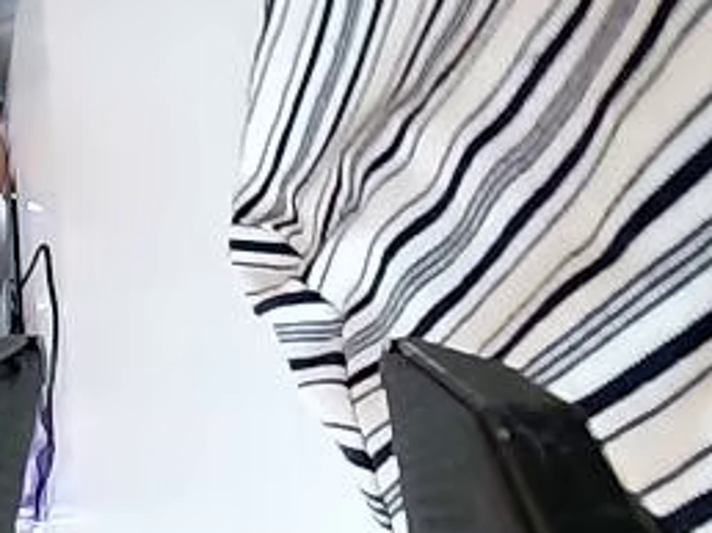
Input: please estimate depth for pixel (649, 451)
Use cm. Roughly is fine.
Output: The camera is 15 cm from pixel (649, 451).
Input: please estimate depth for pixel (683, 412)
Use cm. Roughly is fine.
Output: The camera is 14 cm from pixel (683, 412).
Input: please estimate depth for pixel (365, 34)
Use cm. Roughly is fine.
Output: The camera is 24 cm from pixel (365, 34).
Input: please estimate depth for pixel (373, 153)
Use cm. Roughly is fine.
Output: The camera is 24 cm from pixel (373, 153).
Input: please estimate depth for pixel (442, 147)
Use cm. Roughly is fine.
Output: The camera is 21 cm from pixel (442, 147).
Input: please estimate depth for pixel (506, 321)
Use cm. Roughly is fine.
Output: The camera is 18 cm from pixel (506, 321).
